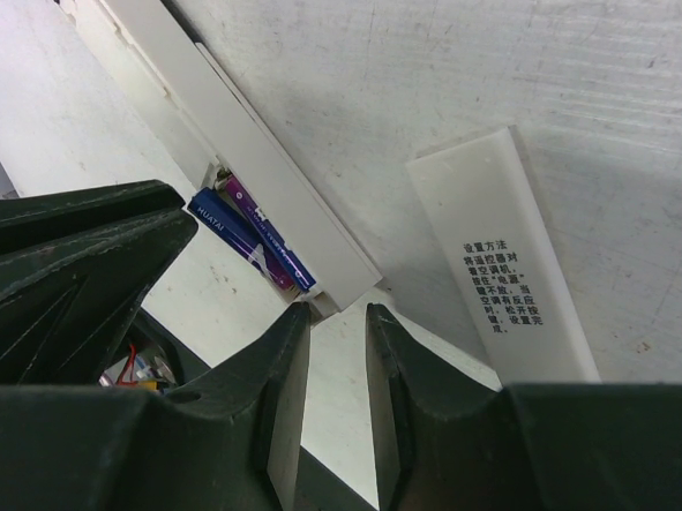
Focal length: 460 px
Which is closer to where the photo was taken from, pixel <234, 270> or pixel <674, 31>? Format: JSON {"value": "pixel <674, 31>"}
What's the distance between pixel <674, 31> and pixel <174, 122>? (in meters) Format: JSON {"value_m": 0.129}
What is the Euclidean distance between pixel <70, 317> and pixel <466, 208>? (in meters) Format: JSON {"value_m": 0.111}
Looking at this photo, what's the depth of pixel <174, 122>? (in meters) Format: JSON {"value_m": 0.145}
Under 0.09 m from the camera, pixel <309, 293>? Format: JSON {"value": false}
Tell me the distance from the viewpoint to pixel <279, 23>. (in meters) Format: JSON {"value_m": 0.126}
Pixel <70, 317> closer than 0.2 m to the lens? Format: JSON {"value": true}
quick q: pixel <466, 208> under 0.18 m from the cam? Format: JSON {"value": true}
